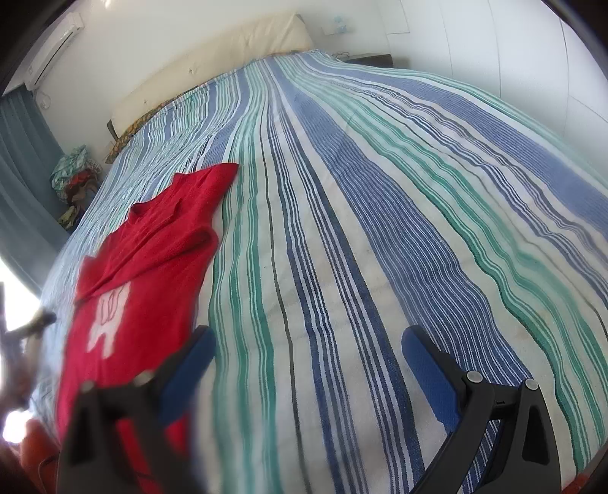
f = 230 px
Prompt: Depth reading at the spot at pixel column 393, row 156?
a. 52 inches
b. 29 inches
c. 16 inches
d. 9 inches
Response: d.

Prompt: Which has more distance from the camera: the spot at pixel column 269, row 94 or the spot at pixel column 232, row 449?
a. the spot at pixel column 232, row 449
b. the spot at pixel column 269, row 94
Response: b.

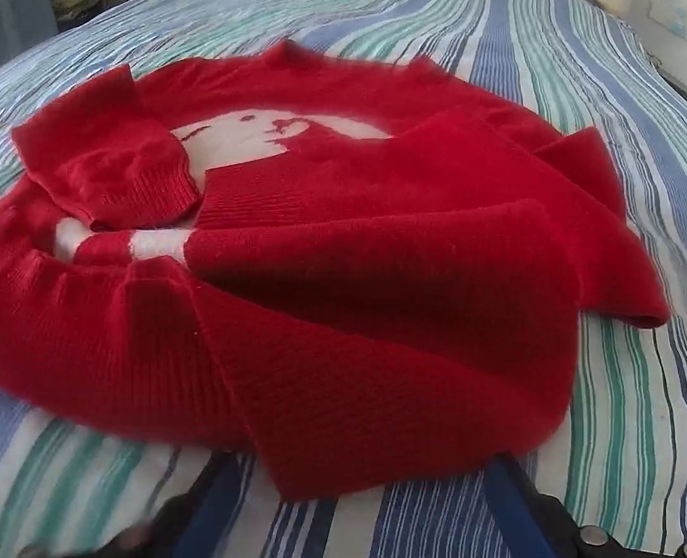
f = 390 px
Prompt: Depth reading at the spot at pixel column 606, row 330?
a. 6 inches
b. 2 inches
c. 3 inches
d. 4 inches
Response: a.

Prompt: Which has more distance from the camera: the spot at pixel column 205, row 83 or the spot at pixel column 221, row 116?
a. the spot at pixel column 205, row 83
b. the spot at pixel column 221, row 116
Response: a.

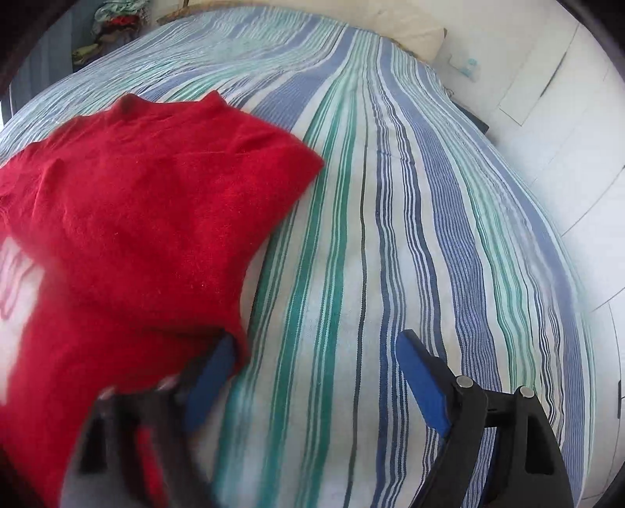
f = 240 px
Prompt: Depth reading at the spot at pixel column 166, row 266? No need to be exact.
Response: 4 inches

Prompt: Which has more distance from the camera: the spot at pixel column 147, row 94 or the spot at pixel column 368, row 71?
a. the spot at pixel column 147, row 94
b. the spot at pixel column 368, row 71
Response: b.

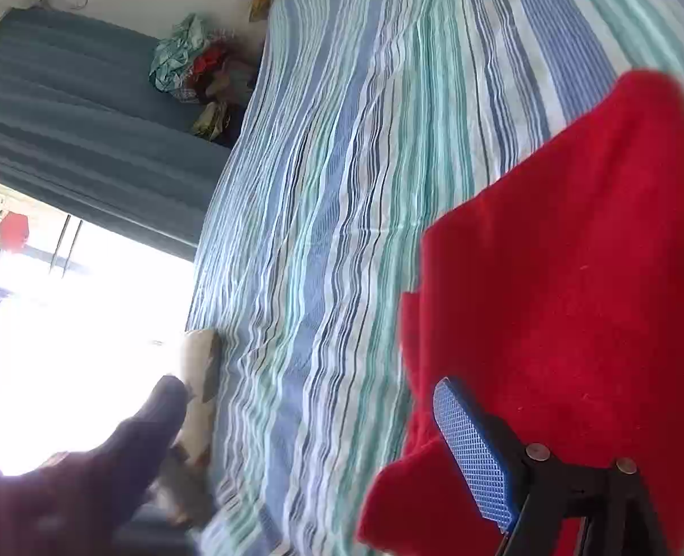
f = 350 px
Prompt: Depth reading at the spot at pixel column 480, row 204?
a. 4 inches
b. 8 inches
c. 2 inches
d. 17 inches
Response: b.

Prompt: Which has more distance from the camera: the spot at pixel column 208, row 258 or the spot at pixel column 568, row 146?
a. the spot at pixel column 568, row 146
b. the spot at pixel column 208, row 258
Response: b.

